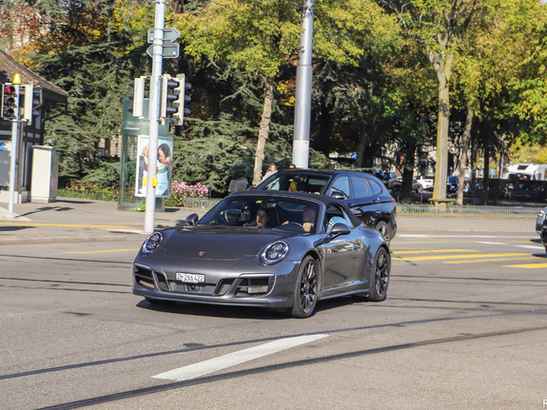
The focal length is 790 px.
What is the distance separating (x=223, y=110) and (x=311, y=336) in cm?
3361

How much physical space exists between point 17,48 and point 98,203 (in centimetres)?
2548

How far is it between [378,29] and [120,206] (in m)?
12.3

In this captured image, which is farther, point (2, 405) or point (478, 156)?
point (478, 156)

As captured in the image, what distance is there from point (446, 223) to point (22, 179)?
1632 centimetres

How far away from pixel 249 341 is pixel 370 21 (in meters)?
24.6

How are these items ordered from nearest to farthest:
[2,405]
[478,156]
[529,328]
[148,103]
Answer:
[2,405] < [529,328] < [148,103] < [478,156]

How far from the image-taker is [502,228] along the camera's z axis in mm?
30460

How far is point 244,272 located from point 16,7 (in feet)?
108

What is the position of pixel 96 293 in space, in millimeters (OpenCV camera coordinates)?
(-2236, 1118, 9895)

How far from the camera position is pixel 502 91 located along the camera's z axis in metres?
43.7

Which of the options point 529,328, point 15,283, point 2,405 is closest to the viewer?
point 2,405

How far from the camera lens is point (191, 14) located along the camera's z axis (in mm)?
33890

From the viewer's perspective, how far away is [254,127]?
39489mm

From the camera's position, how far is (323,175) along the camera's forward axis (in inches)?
606

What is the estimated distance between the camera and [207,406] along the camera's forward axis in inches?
194

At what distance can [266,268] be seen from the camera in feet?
26.3

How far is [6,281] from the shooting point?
10635mm

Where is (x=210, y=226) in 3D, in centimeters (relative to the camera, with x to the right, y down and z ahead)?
(-72, 25, 905)

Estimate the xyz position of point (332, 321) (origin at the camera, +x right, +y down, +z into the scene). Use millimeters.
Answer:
(641, 1262, 8549)

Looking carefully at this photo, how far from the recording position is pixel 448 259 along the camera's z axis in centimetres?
1738

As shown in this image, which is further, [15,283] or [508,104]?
[508,104]

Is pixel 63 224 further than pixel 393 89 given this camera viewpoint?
No
